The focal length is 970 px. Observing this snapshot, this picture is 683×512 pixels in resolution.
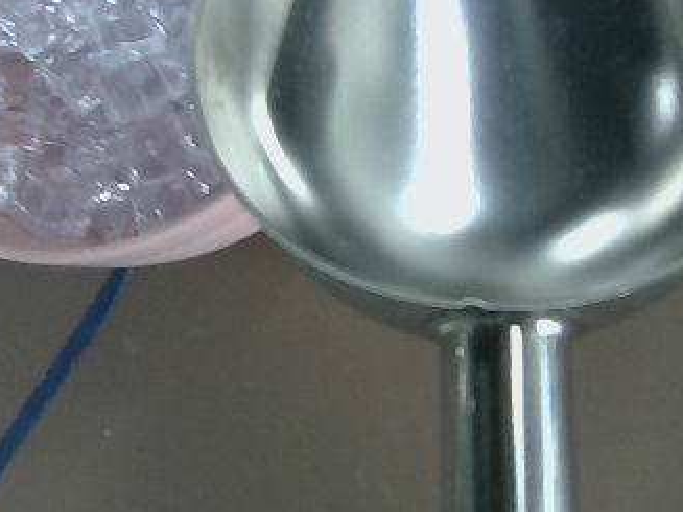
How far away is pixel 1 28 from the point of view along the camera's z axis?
370 millimetres

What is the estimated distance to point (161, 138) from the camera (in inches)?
13.82

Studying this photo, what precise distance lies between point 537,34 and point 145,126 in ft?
0.752

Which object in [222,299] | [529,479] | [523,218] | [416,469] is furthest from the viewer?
[222,299]

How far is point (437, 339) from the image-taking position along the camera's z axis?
119 mm

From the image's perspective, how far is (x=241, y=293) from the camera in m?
0.384

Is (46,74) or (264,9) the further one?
(46,74)

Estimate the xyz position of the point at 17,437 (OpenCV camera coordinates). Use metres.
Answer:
(-0.129, 0.073, 0.403)

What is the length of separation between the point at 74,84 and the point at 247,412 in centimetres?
13.7

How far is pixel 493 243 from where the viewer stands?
146 millimetres

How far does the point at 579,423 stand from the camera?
329mm

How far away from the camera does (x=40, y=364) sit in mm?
408

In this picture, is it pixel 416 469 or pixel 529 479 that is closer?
pixel 529 479

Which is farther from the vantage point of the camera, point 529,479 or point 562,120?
point 562,120

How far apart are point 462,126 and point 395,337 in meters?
0.217

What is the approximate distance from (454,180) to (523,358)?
0.043 meters

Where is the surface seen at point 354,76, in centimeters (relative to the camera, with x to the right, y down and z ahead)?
(0.2, -2.8, 15.0)

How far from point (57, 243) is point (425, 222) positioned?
21.8 centimetres

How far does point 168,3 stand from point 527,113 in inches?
9.08

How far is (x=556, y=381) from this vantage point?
113mm

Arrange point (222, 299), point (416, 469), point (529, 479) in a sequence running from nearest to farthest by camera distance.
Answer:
1. point (529, 479)
2. point (416, 469)
3. point (222, 299)

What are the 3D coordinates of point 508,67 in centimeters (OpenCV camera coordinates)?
(2.6, -2.9, 14.7)

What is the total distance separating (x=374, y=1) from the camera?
0.150 metres
